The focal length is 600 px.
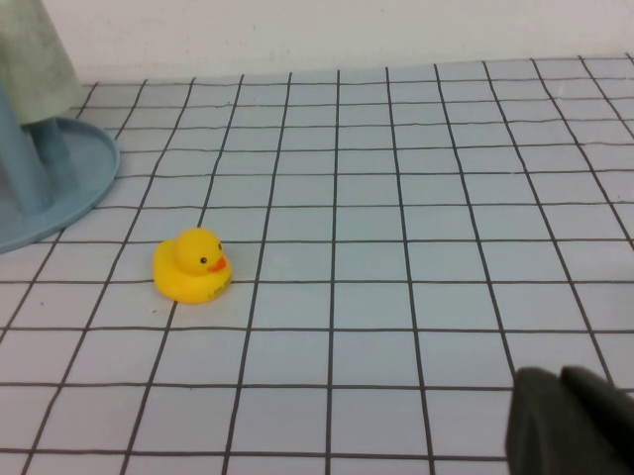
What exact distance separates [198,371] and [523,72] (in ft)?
1.18

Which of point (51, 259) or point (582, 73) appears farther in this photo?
point (582, 73)

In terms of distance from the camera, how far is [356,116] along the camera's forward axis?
1.440 ft

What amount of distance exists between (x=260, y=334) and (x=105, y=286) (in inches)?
3.54

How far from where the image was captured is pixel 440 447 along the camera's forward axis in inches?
9.64

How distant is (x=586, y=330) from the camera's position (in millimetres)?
288

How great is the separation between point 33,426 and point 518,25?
1.444 ft

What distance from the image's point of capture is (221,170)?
39.1 cm

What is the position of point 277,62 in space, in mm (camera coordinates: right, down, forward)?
(-25, -147, 485)

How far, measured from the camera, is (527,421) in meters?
0.10

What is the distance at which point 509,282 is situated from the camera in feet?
1.02

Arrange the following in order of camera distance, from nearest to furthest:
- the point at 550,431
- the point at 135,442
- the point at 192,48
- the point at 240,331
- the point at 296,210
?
the point at 550,431 → the point at 135,442 → the point at 240,331 → the point at 296,210 → the point at 192,48

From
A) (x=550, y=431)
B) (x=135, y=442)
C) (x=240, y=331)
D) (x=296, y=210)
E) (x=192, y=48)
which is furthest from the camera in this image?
(x=192, y=48)

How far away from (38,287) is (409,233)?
0.20 m

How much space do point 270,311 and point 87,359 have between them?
3.49 inches

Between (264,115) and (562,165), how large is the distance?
0.21 metres

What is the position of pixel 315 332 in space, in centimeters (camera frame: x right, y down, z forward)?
(0.3, 4.3, 29.0)

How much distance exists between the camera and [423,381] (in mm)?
268

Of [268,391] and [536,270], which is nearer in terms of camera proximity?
[268,391]

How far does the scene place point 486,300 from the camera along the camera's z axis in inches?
11.94

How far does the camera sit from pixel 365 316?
29.7cm

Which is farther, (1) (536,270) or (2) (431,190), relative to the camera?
(2) (431,190)

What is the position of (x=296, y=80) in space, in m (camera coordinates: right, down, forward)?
(-0.010, -0.131, 0.479)
